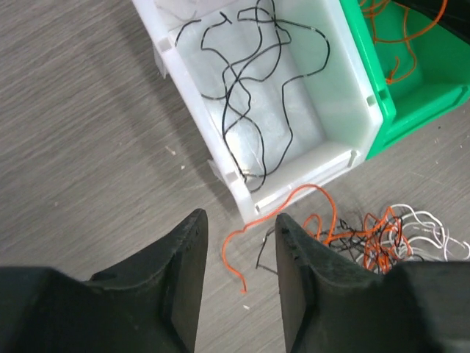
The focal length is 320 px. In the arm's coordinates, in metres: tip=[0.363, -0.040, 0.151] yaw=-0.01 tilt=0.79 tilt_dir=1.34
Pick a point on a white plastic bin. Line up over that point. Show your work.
White plastic bin: pixel (333, 115)
Where the gripper would land: (208, 182)
Gap right in the image ≈ 0.102 m
Gap up in the image ≈ 0.057 m
Image right, in the arm's axes = (cos(yaw), sin(yaw)) = (cos(-0.01), sin(-0.01)) = (1.000, -0.010)
Image up, in the arm's axes = (-sin(yaw), cos(yaw)) = (0.010, 1.000)
Move = gap right · image right + gap up · image up = 0.102 · (1.000, -0.010) + 0.057 · (0.010, 1.000) = (0.103, 0.056) m
Goal = tip + move = (0.363, -0.040) + (0.103, 0.056) = (0.466, 0.016) m
Length of the move = √(0.103² + 0.056²) = 0.117 m
Lined up already (within 0.02 m)? 0.117 ≥ 0.02, so no
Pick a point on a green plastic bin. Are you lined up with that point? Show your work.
Green plastic bin: pixel (417, 99)
Where the gripper would land: (208, 182)
Gap right in the image ≈ 0.189 m
Gap up in the image ≈ 0.074 m
Image right, in the arm's axes = (cos(yaw), sin(yaw)) = (cos(-0.01), sin(-0.01)) = (1.000, -0.010)
Image up, in the arm's axes = (-sin(yaw), cos(yaw)) = (0.010, 1.000)
Move = gap right · image right + gap up · image up = 0.189 · (1.000, -0.010) + 0.074 · (0.010, 1.000) = (0.190, 0.072) m
Goal = tip + move = (0.363, -0.040) + (0.190, 0.072) = (0.553, 0.032) m
Length of the move = √(0.190² + 0.072²) = 0.203 m
Lined up (within 0.02 m)? 0.203 ≥ 0.02, so no
